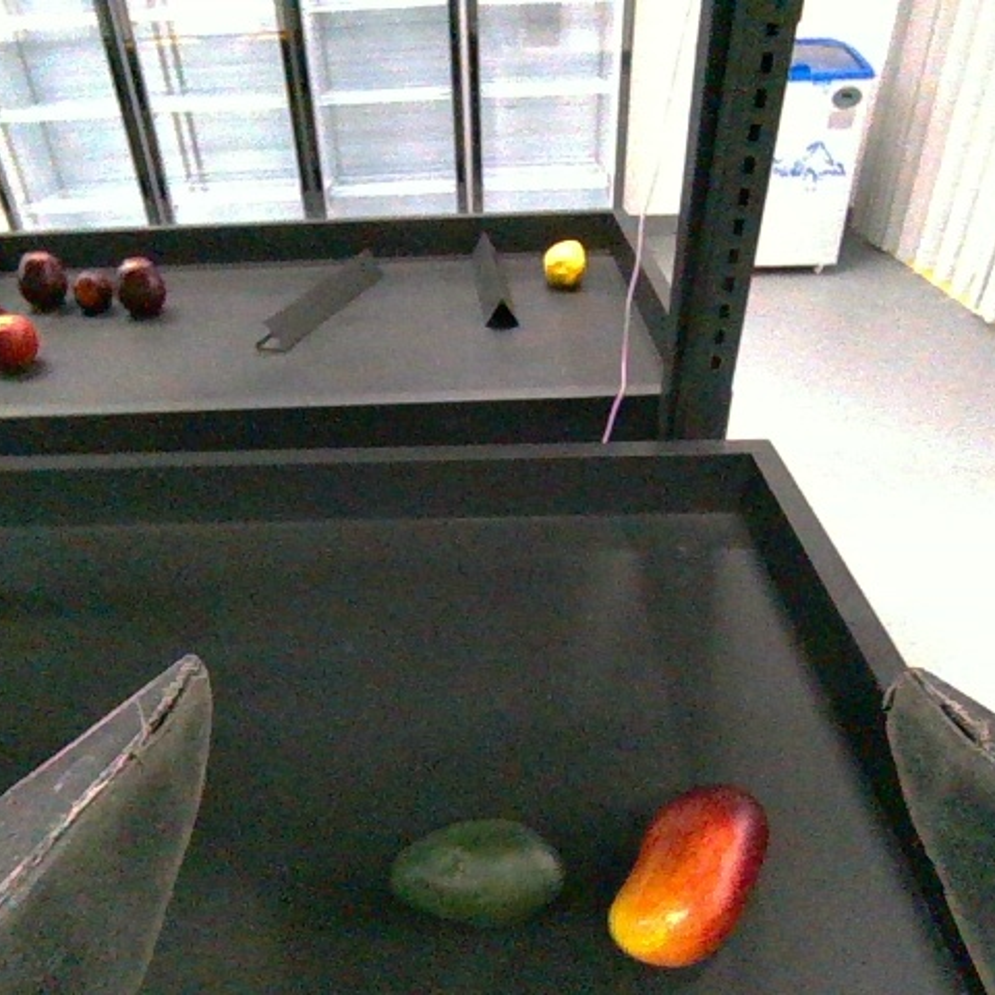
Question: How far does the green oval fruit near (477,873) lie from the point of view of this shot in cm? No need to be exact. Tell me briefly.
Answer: 46 cm.

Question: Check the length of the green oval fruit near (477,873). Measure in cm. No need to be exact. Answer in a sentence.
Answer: It's about 10 cm long.

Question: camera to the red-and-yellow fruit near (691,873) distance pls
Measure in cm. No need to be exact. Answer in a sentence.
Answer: I'd estimate 45 cm.

